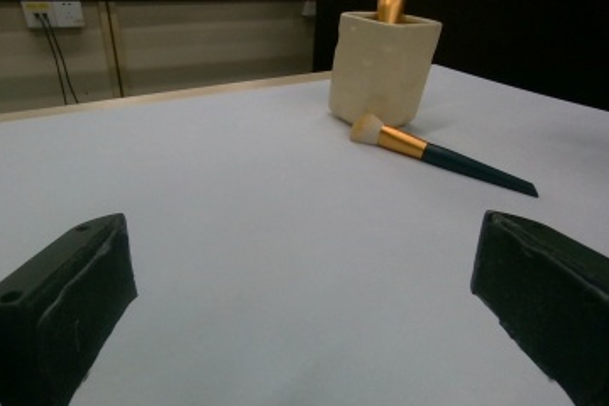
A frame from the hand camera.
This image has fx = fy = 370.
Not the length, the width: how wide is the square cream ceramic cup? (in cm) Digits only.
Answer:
9.9
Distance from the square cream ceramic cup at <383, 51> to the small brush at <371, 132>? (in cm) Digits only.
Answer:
7.6
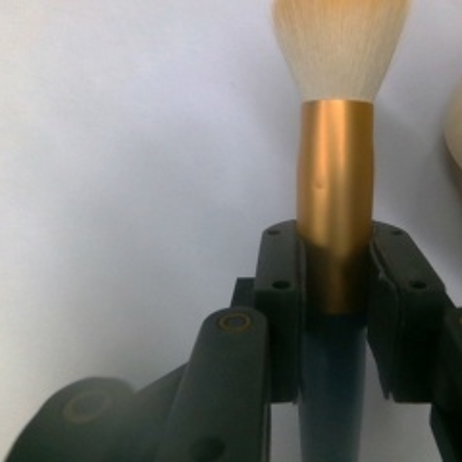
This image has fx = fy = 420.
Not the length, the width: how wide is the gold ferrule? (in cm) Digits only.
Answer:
1.4
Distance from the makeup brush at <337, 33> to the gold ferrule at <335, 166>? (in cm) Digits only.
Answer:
2.6
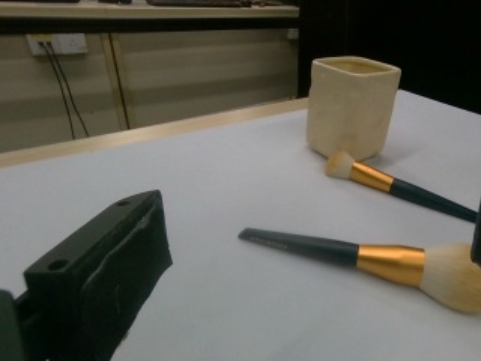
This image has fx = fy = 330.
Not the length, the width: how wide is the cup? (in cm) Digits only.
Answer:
9.8
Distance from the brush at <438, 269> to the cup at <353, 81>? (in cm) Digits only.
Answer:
20.2
